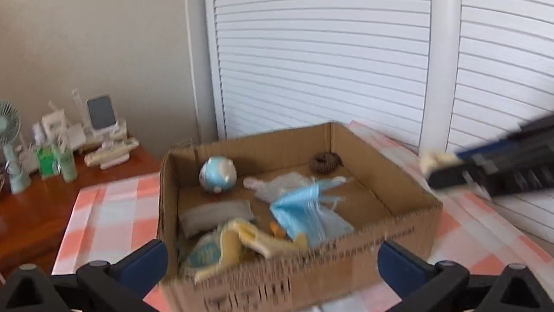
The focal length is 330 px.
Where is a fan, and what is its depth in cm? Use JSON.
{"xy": [0, 122], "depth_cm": 52.5}
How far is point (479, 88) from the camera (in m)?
0.404
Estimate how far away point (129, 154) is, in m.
0.692
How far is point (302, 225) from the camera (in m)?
0.325
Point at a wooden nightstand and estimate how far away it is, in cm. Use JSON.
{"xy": [24, 226], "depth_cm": 46.9}
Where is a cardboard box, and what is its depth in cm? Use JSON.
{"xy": [386, 204], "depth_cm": 36.5}
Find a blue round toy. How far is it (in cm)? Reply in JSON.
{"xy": [217, 175], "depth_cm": 40.0}
